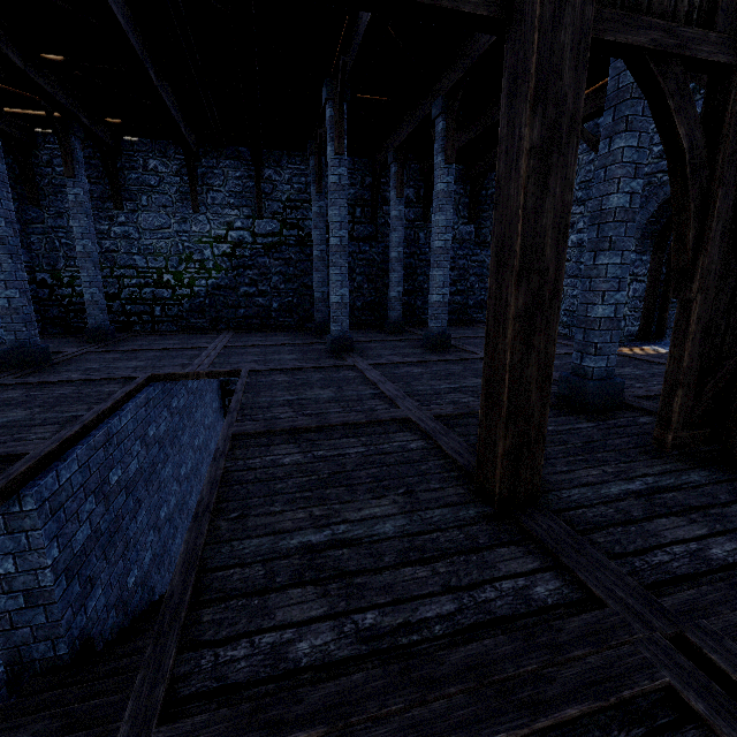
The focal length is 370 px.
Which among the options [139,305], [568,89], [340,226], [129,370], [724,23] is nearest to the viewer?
[568,89]

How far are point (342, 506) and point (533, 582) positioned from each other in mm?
1264

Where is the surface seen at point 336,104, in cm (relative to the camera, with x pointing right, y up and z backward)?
(-62, 517, -720)

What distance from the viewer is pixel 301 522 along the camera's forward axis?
2447mm

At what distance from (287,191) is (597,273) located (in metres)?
11.3

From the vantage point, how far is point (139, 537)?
5277 mm

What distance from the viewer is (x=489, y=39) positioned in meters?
6.14

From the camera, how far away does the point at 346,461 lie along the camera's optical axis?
329cm

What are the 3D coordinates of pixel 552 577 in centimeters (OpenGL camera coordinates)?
(99, -113, -198)

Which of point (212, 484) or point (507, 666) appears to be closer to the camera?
point (507, 666)

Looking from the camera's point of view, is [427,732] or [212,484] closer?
[427,732]

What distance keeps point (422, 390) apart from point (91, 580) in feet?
14.7

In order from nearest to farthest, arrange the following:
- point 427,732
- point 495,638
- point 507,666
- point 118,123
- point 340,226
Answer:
point 427,732, point 507,666, point 495,638, point 340,226, point 118,123

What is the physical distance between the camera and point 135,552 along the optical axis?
5086 millimetres

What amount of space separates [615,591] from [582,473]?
53.3 inches

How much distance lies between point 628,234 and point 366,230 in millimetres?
10639

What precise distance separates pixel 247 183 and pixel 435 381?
10506 mm

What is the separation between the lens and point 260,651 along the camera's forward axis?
5.21 feet

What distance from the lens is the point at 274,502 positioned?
8.75 ft

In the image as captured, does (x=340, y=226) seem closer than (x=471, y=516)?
No

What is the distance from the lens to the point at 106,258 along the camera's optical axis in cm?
1190

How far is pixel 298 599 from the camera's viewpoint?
1.85m

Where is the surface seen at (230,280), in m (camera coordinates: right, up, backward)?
(-4.83, 3.09, -12.93)
